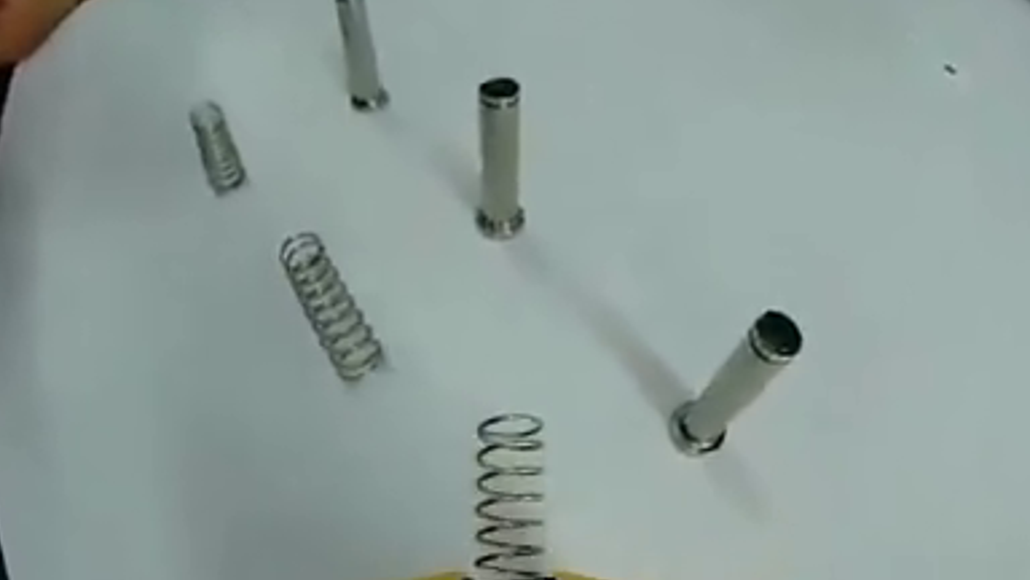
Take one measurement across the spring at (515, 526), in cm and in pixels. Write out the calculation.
Real span ≈ 1.8 cm
Edge pixels: (478, 526), (545, 526)
Span in the image = 545 − 478 = 67 px
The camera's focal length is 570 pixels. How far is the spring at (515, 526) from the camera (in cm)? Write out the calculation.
Distance from the camera = focal length × real span / span in the image = 570 × 1.8 / 67 = 15.3 cm
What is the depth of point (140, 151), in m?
0.23
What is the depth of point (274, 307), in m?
0.18
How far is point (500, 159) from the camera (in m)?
0.17
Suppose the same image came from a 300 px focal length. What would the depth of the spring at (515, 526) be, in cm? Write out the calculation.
Distance from the camera = focal length × real span / span in the image = 300 × 1.8 / 67 = 8.1 cm
